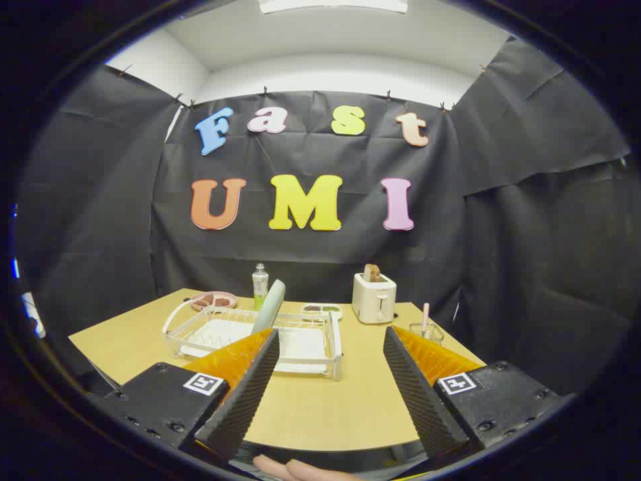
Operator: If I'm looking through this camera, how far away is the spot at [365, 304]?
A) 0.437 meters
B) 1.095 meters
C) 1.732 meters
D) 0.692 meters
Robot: D
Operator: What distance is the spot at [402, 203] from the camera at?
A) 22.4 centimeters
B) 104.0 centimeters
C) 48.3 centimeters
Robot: B
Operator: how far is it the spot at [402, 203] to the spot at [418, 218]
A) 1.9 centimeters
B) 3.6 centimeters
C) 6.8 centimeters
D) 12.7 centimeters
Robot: D
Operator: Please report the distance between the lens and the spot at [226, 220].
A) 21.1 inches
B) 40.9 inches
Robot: B
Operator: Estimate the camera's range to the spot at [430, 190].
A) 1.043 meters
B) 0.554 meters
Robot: A
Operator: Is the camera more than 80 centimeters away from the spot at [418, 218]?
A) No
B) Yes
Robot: B
